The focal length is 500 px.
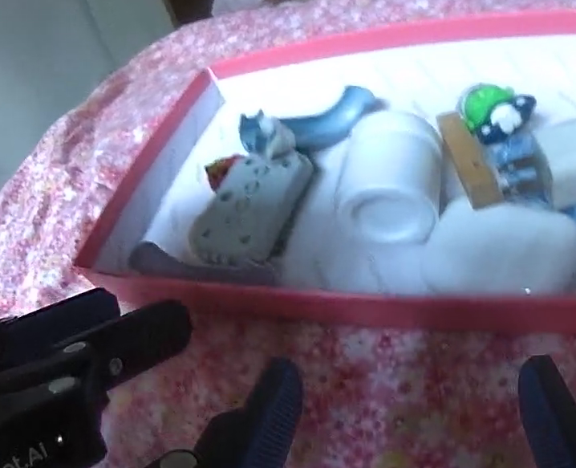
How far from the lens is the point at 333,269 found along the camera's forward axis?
210mm

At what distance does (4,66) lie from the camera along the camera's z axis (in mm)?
1284

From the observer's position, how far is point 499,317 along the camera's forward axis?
14.5 centimetres

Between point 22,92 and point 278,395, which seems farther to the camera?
point 22,92

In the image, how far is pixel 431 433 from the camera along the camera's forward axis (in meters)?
0.148

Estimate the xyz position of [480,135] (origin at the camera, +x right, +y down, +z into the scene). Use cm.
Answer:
(8.2, -4.4, 19.9)

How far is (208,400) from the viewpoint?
0.650 feet

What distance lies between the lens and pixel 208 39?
55.0cm

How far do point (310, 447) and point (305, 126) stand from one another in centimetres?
16.0

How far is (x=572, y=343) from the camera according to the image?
14.2 centimetres

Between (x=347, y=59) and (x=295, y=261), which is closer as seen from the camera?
(x=295, y=261)

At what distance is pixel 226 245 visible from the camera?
0.224m

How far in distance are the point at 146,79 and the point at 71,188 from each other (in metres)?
0.220

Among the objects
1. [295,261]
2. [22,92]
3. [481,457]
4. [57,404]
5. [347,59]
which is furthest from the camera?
[22,92]

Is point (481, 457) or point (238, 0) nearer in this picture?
point (481, 457)

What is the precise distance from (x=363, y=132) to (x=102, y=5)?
5.195 feet

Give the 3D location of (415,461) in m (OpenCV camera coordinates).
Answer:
(0.038, 0.074, 0.145)

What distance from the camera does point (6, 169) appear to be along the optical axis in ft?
4.368

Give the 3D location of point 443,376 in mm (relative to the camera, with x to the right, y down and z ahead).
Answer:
(52, 49, 159)

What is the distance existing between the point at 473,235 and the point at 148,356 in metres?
0.118

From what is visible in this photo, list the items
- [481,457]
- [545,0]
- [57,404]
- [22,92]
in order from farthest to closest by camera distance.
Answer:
[22,92], [545,0], [481,457], [57,404]

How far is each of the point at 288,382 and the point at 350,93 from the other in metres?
0.185

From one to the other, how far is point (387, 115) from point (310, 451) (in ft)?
0.440
